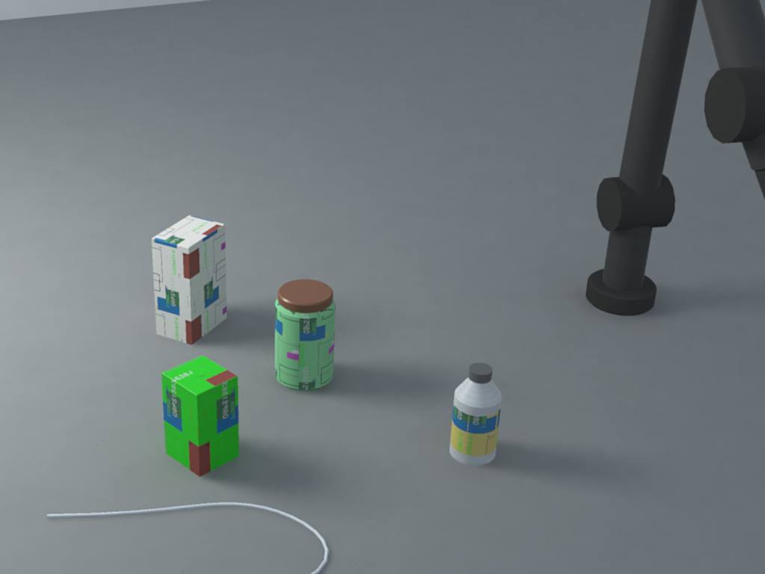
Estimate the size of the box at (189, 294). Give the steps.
True size: about 19.4 cm
Edge pixels: (188, 216), (190, 344)
Size in pixels = sqrt((190 - 188)^2 + (344 - 216)^2) = 128 px
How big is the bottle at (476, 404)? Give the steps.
True size: about 13.8 cm
Edge pixels: (471, 465), (481, 362)
Size in pixels = sqrt((481 - 471)^2 + (465 - 362)^2) = 103 px
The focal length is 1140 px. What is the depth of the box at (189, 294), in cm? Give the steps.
Depth = focal length * true size / size in pixels = 1140 * 19.4 / 128 = 172.8 cm
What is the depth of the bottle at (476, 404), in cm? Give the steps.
Depth = focal length * true size / size in pixels = 1140 * 13.8 / 103 = 152.7 cm
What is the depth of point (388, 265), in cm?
199.3
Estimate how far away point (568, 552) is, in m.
1.340
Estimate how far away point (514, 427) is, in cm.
156.7
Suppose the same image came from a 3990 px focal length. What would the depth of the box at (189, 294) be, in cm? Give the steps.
Depth = focal length * true size / size in pixels = 3990 * 19.4 / 128 = 604.7 cm
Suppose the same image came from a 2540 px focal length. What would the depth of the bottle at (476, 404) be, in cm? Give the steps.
Depth = focal length * true size / size in pixels = 2540 * 13.8 / 103 = 340.3 cm
